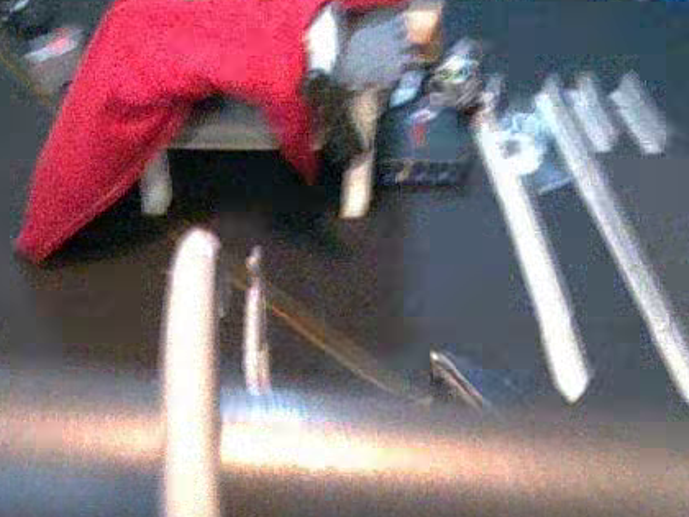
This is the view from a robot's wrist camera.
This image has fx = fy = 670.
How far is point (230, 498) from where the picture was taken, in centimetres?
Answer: The depth is 7.1 cm.
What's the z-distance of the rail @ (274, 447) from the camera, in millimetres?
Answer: I'd estimate 75 mm.
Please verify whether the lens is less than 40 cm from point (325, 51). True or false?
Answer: False
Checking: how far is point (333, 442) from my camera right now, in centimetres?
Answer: It's roughly 7.7 cm from the lens.
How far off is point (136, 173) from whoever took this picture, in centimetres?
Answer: The camera is 118.0 cm from point (136, 173).
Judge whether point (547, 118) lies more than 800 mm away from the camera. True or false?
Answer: True
